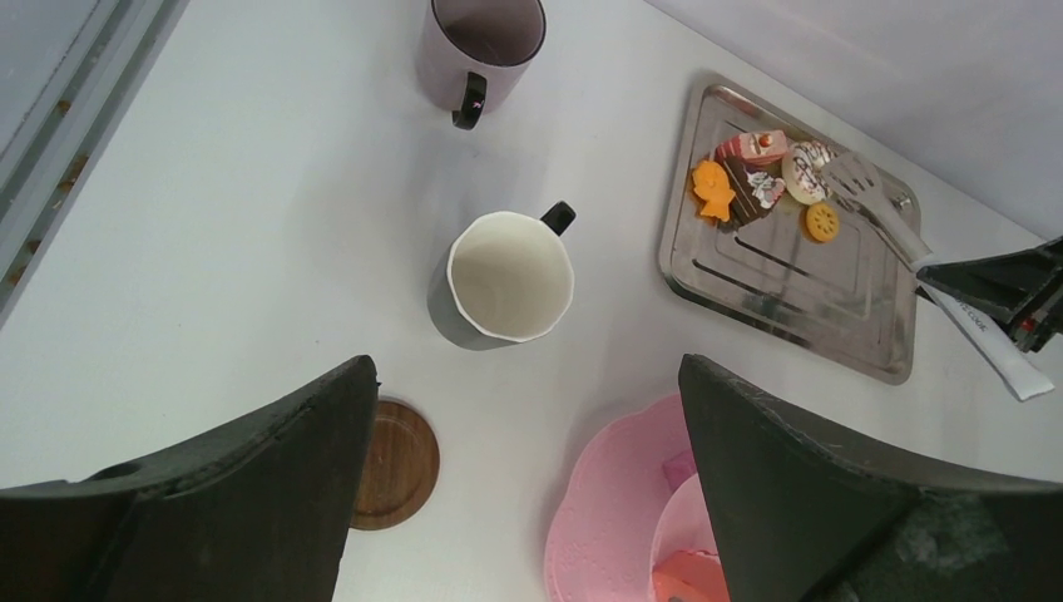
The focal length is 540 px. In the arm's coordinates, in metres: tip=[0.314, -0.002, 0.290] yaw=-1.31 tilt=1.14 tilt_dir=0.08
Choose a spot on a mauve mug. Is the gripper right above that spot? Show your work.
Mauve mug: at (485, 34)
Going straight down, the gripper lands at: (396, 406)
Gap right in the picture ≈ 0.054 m
Gap up in the picture ≈ 0.310 m
Picture right, in the arm's axes = (cos(yaw), sin(yaw)) = (cos(-1.31), sin(-1.31)) = (0.258, -0.966)
Picture up, in the arm's axes = (-sin(yaw), cos(yaw)) = (0.966, 0.258)
Move = gap right · picture right + gap up · picture up = 0.054 · (0.258, -0.966) + 0.310 · (0.966, 0.258) = (0.313, 0.028) m
New position = tip + move = (0.314, -0.002) + (0.313, 0.028) = (0.627, 0.026) m
Length of the move = √(0.313² + 0.028²) = 0.314 m
Lined up (within 0.02 m)? 0.314 ≥ 0.02, so no
